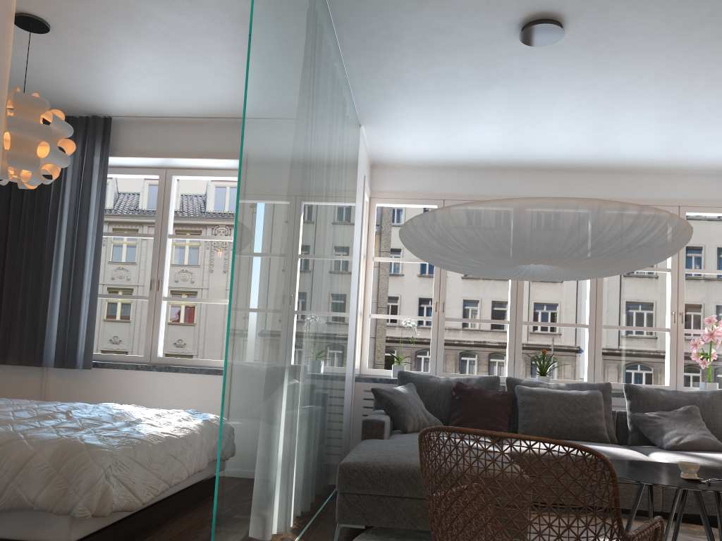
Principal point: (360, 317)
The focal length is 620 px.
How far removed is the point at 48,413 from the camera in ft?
10.9

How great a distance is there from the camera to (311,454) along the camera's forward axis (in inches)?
137

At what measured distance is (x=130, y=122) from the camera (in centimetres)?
510

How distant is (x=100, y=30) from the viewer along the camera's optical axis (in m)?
3.69

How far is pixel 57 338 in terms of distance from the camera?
15.8 feet

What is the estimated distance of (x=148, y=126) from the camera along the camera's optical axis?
16.7 feet

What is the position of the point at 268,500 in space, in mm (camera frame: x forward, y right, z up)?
(2532, -374, -745)

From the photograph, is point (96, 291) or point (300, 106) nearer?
point (300, 106)

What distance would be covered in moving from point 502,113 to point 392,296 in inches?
2341

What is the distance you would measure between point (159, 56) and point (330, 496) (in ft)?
10.1

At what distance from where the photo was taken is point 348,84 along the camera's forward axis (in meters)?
4.17

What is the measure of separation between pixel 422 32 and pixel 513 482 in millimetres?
2667

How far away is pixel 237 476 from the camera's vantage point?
209 centimetres

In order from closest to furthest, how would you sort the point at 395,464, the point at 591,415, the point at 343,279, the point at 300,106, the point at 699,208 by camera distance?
the point at 300,106
the point at 395,464
the point at 343,279
the point at 591,415
the point at 699,208

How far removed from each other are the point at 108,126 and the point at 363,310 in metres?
2.63

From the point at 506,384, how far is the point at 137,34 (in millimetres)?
3584

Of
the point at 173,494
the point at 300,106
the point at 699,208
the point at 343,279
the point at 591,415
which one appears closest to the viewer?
the point at 300,106

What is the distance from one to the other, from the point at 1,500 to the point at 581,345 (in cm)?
5722

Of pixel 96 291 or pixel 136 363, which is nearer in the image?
pixel 96 291

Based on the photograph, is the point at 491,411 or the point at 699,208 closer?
the point at 491,411

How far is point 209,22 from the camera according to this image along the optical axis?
11.6 ft

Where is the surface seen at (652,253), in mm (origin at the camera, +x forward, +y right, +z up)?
(2926, 1368, 301)

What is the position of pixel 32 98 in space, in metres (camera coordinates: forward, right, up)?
(3.45, -1.81, 1.21)
